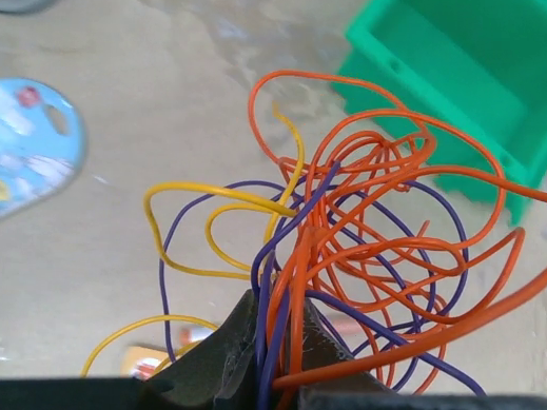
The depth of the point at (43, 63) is thirty-one centimetres.
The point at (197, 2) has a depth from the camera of thirty-three centimetres.
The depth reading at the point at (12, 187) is twenty-nine centimetres.
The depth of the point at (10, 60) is thirty-one centimetres.
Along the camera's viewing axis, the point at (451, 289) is thirty-three centimetres out.
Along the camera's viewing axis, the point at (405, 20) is thirty-six centimetres out.
